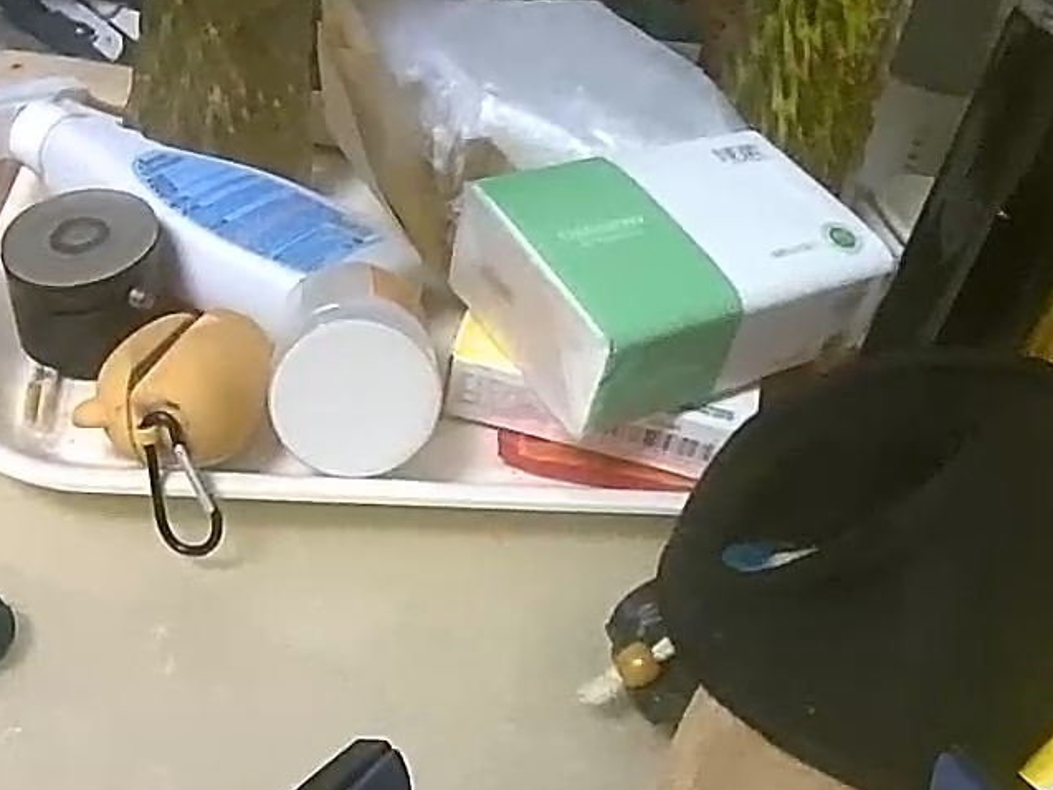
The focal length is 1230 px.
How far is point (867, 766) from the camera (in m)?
0.309
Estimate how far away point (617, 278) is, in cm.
38.7
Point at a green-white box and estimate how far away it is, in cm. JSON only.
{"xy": [652, 295], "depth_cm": 38.7}
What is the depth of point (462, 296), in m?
0.427
